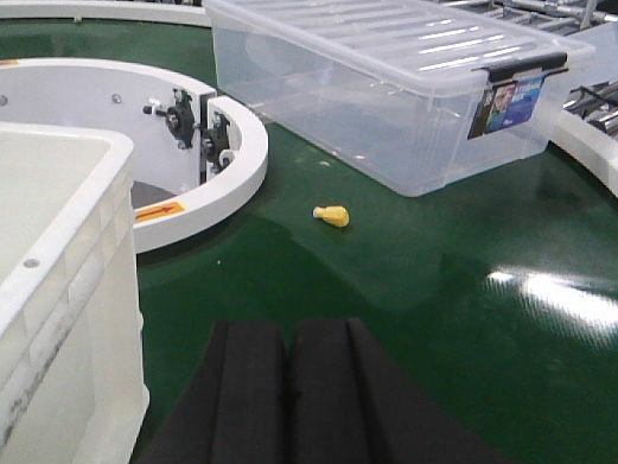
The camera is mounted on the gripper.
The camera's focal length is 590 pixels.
Camera-wise, the surface at <522, 105> or the surface at <214, 278>, which is closer?
=> The surface at <214, 278>
What is the direct line distance between the surface at <83, 215> and the surface at <431, 259>? Measure in m.
=> Roughly 0.465 m
Give a pixel on the green belt, and its distance along the optical axis in m.
=> <462, 298>, 0.622 m
